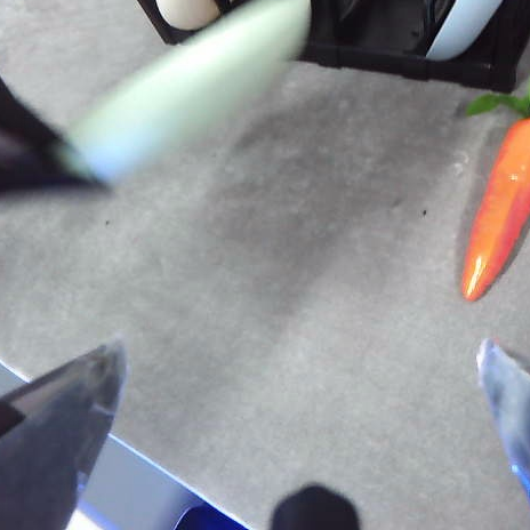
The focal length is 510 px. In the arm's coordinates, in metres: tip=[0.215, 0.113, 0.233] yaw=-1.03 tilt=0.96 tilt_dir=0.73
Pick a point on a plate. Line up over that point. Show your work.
Plate: at (190, 85)
Where the gripper would land: (395, 488)
Offset right in the picture ≈ -0.051 m
Offset up in the picture ≈ 0.121 m
Picture right, in the arm's axes = (cos(yaw), sin(yaw)) = (cos(-1.03), sin(-1.03)) = (0.515, -0.857)
Picture up, in the arm's axes = (-sin(yaw), cos(yaw)) = (0.857, 0.515)
Move = offset right · picture right + offset up · picture up = -0.051 · (0.515, -0.857) + 0.121 · (0.857, 0.515) = (0.077, 0.106) m
Goal = tip + move = (0.215, 0.113) + (0.077, 0.106) = (0.292, 0.219) m
Distance to move = √(0.077² + 0.106²) = 0.131 m
Already lined up (within 0.02 m)? 0.131 ≥ 0.02, so no
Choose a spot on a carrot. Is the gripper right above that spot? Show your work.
Carrot: at (510, 205)
Where the gripper would land: (395, 488)
Offset right in the picture ≈ 0.096 m
Offset up in the picture ≈ 0.170 m
Picture right, in the arm's axes = (cos(yaw), sin(yaw)) = (cos(-1.03), sin(-1.03)) = (0.515, -0.857)
Picture up, in the arm's axes = (-sin(yaw), cos(yaw)) = (0.857, 0.515)
Move = offset right · picture right + offset up · picture up = 0.096 · (0.515, -0.857) + 0.170 · (0.857, 0.515) = (0.195, 0.005) m
Goal = tip + move = (0.215, 0.113) + (0.195, 0.005) = (0.410, 0.118) m
Distance to move = √(0.195² + 0.005²) = 0.195 m
Lined up (within 0.02 m)? 0.195 ≥ 0.02, so no
